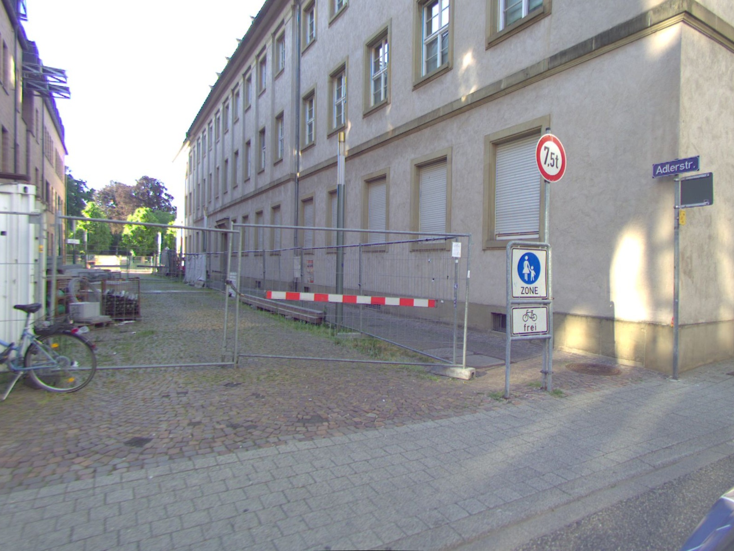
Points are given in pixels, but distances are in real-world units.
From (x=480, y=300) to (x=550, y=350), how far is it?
86.2 inches

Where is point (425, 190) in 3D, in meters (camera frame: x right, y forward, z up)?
(1.53, 12.07, 2.17)

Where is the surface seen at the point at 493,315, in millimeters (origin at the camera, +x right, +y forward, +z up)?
(2689, 9705, -811)

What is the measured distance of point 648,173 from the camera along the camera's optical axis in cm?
686

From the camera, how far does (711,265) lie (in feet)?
23.1

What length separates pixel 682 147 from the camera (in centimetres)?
644

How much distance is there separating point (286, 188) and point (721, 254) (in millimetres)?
16262

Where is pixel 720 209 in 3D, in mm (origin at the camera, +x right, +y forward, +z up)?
(5586, 7157, 1002)

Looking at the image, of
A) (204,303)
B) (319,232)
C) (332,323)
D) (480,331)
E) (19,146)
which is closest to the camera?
(480,331)

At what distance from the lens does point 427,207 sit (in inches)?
473

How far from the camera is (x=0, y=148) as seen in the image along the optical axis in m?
20.3

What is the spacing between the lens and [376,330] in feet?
35.0

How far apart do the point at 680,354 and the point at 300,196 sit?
1554 centimetres

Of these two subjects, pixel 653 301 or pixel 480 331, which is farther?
pixel 480 331

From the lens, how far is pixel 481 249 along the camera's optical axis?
10030 mm

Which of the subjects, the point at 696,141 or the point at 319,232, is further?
the point at 319,232

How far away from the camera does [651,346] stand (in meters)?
6.83

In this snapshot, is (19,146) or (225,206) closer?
(19,146)

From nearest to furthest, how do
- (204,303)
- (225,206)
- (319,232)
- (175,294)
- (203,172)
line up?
(204,303) < (319,232) < (175,294) < (225,206) < (203,172)

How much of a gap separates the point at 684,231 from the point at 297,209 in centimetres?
1537

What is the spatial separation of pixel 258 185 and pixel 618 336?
20373mm

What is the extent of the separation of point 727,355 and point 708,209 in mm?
2332

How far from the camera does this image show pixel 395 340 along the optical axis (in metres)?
9.25
